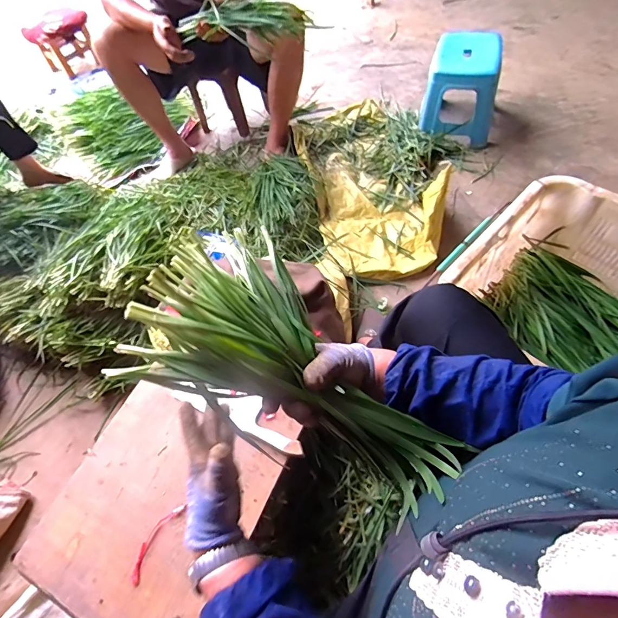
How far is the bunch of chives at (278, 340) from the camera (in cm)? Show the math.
Endpoints: (125, 310), (462, 468)
Physical span ≈ 43.7 cm
Apparent span = √((462 - 125)² + (468 - 310)²) = 372 px
Focal length ≈ 380 px
Distance from the camera = focal length × physical span / apparent span = 380 × 43.7 / 372 = 44.6 cm
